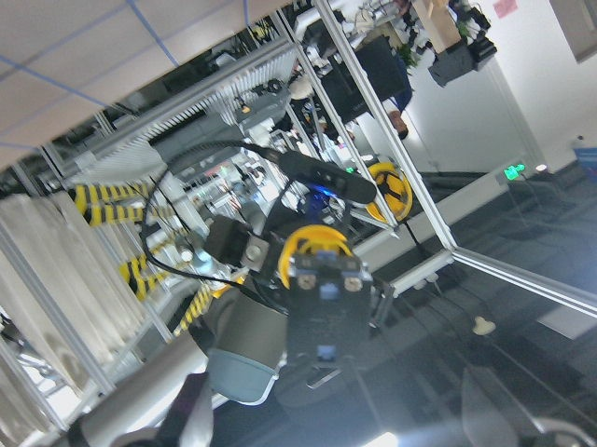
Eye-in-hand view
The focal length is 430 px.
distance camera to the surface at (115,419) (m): 0.533
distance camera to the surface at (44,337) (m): 1.969
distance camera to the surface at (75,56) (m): 0.748
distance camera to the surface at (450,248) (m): 1.343
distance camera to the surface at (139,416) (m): 0.539
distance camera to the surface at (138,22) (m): 0.760
